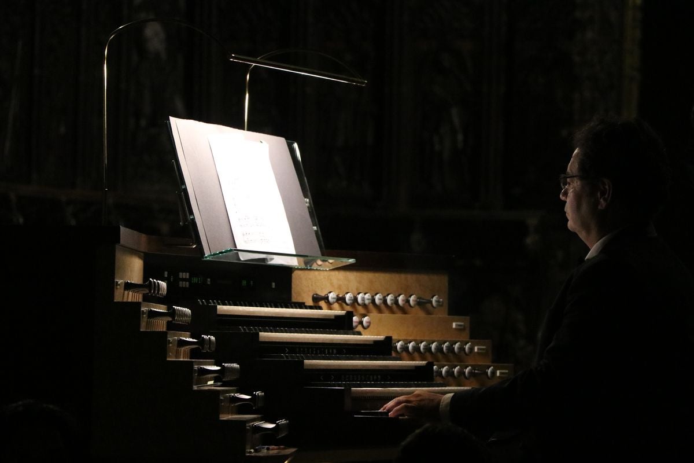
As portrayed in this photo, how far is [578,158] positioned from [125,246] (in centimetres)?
196

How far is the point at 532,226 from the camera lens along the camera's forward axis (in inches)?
509

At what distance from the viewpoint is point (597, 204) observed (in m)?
5.38

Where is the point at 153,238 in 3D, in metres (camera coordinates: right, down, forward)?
(-0.76, 0.03, 7.37)

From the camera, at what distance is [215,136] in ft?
26.7

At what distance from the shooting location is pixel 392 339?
29.5 feet

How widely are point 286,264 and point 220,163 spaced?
516 mm

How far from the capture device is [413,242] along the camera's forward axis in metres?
13.1

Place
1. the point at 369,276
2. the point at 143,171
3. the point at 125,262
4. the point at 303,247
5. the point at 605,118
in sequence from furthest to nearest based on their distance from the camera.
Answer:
the point at 143,171 > the point at 369,276 > the point at 303,247 > the point at 125,262 > the point at 605,118

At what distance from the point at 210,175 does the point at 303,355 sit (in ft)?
2.94

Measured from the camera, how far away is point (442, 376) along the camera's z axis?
30.9 ft

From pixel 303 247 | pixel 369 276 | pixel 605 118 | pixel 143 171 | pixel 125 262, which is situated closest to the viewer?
pixel 605 118

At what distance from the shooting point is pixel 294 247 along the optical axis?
814 centimetres

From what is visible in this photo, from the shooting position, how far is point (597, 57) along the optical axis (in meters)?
13.0

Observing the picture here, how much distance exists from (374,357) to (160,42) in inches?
204

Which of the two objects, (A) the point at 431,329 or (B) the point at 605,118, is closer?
(B) the point at 605,118

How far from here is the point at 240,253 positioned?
7.50m

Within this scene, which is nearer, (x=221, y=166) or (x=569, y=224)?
(x=569, y=224)

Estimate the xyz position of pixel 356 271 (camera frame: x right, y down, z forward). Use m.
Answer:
(0.05, 0.20, 9.70)

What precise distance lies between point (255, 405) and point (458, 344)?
9.61 ft

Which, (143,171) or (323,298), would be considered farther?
(143,171)

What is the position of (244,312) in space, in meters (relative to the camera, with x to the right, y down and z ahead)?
(-0.42, 0.33, 7.70)

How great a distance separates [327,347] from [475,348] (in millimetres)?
2145
